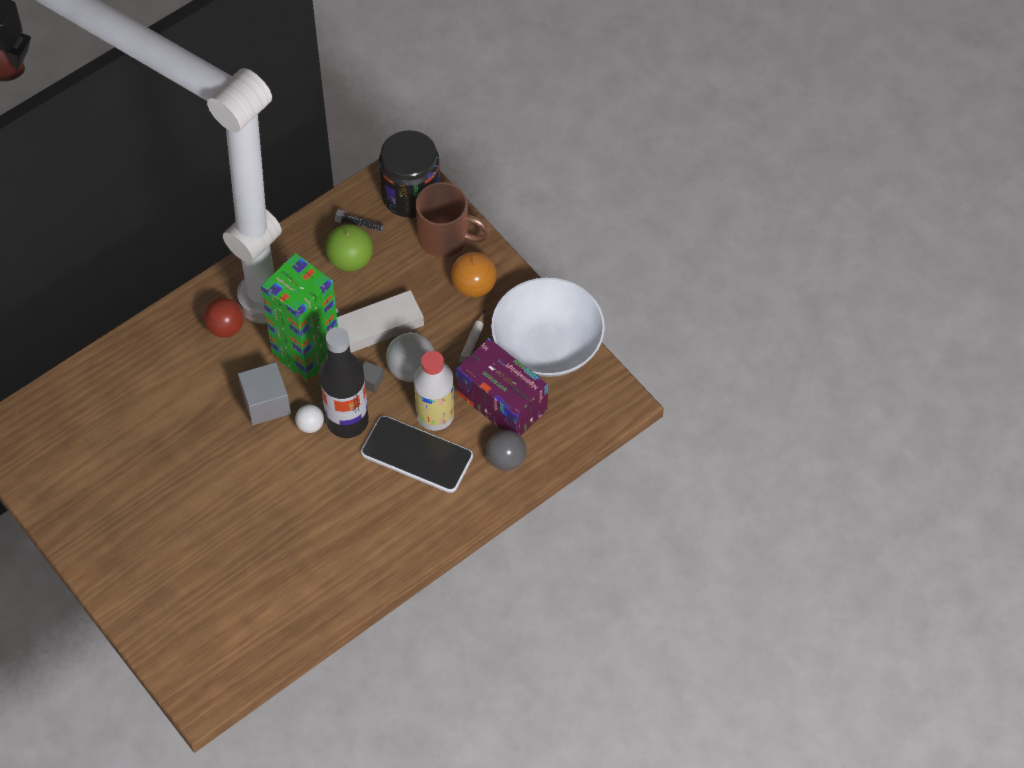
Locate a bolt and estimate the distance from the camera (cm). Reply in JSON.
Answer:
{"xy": [357, 221], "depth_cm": 341.3}

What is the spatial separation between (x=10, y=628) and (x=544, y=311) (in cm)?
120.0

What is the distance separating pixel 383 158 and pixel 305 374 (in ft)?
1.109

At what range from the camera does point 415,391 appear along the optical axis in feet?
10.484

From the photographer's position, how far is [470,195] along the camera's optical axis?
437.5 cm

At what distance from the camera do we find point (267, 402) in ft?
10.564

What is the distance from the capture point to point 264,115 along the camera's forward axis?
3.682 meters

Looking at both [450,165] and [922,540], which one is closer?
[922,540]

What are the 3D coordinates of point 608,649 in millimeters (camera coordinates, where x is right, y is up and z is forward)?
(164, -450, 3927)

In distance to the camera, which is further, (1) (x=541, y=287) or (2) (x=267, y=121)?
(2) (x=267, y=121)

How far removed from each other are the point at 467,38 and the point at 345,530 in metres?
1.637

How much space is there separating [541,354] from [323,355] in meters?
0.311

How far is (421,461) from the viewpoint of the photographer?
3.225 m

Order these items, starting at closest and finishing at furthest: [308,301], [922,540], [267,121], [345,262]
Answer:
[308,301], [345,262], [267,121], [922,540]

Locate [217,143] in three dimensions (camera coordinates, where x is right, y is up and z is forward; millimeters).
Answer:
(-464, 379, 3651)

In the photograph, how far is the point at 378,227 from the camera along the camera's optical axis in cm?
340.9

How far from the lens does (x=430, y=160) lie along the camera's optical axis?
334.7 centimetres

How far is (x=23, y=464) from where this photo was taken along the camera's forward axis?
10.597 feet
